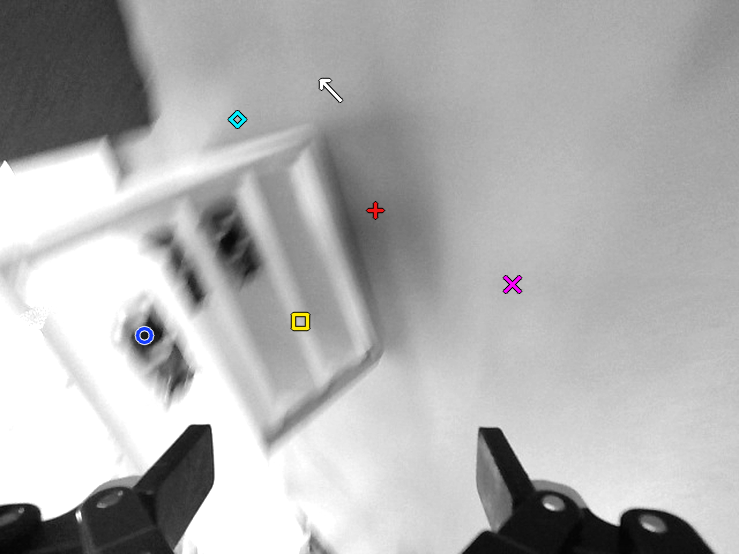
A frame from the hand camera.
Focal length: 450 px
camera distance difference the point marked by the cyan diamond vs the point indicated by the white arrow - 14 cm
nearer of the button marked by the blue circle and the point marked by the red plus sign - the button marked by the blue circle
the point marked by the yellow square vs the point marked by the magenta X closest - the point marked by the magenta X
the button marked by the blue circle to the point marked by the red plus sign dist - 23 cm
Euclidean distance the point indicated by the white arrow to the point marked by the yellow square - 24 cm
